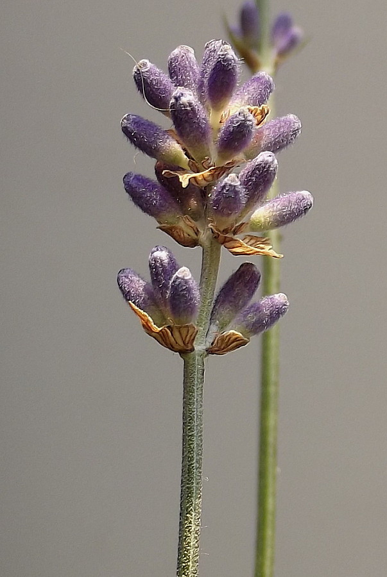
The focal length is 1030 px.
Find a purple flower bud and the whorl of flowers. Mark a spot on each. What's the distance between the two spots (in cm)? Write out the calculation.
Purple flower bud: pixel (191, 123), depth ~ 8.1 cm
Whorl of flowers: pixel (208, 193), depth ~ 8.4 cm
Difference across the image ~ 0.6 cm
Depth difference = 8.4 - 8.1 = 0.3 cm
Distance = sqrt(difference across the image**2 + depth difference**2) = sqrt(0.6**2 + 0.3**2) = 0.7 cm
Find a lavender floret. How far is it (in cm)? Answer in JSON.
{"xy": [234, 295], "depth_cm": 8.5}
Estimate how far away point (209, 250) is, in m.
0.08
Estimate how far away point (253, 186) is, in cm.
8.1
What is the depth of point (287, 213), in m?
0.09
